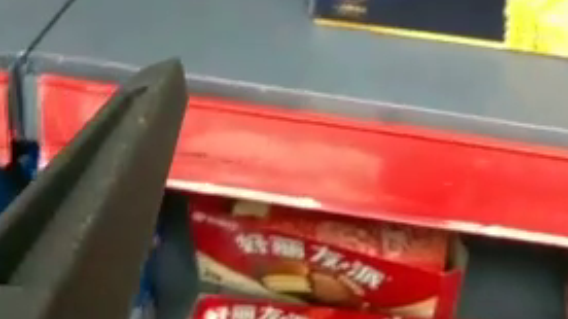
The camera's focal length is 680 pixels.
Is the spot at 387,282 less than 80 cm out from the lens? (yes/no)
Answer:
Yes.
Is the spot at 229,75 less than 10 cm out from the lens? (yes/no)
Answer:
No.
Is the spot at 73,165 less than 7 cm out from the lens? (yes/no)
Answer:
No.
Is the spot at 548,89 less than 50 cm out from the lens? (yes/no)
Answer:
Yes.
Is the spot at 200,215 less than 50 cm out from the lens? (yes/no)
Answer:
No.
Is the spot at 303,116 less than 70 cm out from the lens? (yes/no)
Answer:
Yes.
